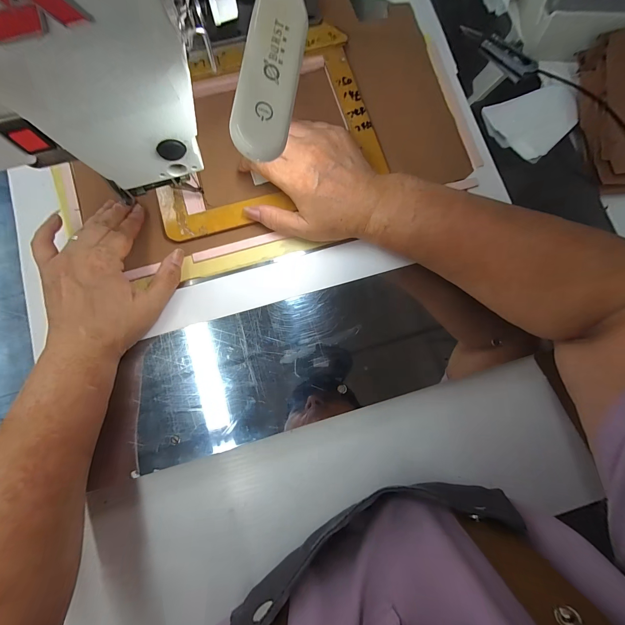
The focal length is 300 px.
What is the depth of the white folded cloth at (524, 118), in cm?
33.8
